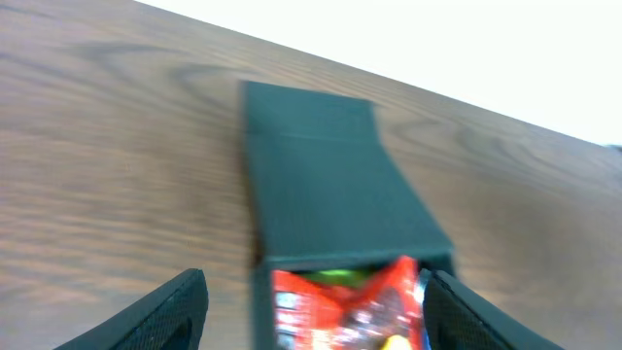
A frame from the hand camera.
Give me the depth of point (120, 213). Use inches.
11.5 inches.
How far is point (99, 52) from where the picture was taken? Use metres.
0.346 metres.
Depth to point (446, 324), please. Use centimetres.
8.1 centimetres.
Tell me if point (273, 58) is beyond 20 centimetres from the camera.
Yep.
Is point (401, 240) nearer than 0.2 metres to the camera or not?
Nope.
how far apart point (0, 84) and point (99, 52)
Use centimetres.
9.2 centimetres.
